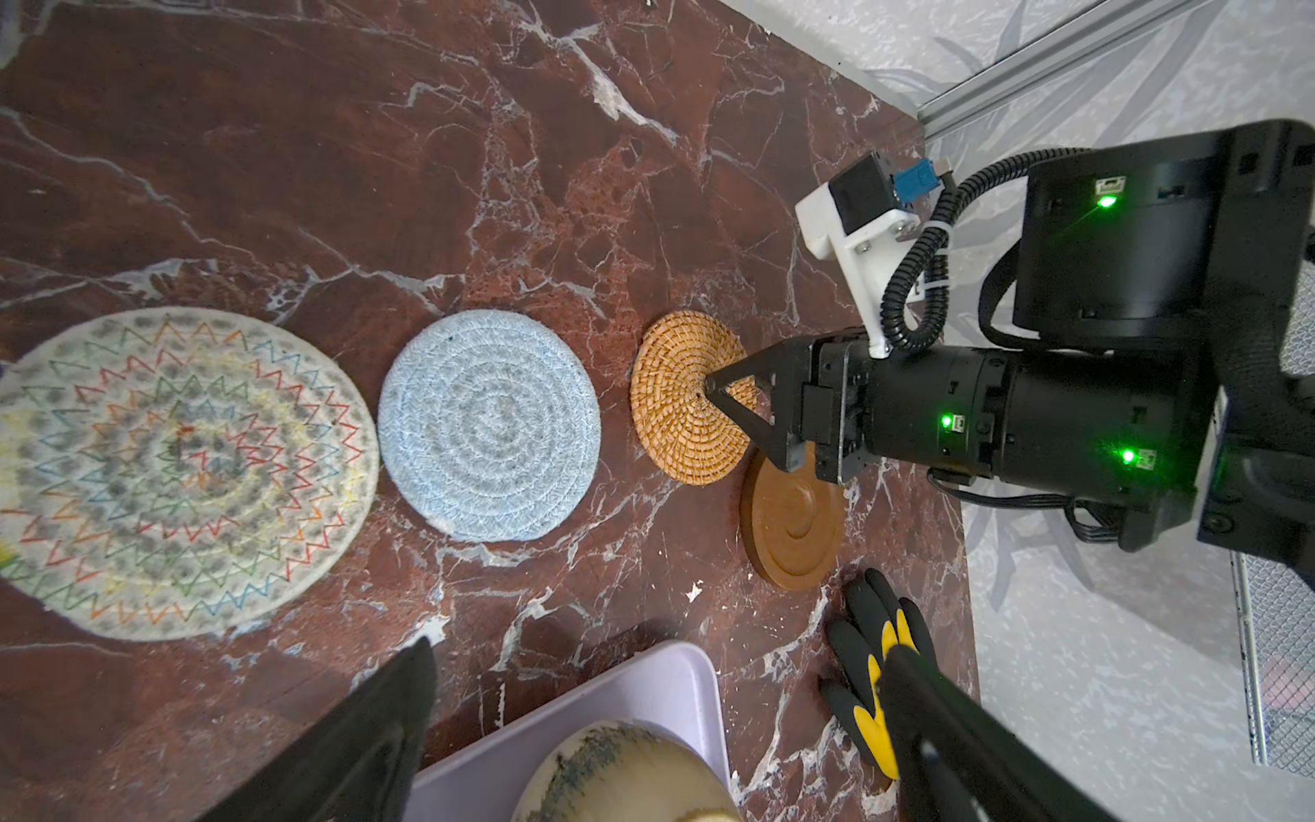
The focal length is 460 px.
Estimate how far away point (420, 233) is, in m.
0.216
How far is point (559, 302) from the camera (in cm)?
25.6
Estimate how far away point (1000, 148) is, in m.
0.543
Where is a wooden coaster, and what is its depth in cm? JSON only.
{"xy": [691, 438], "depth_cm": 29.8}
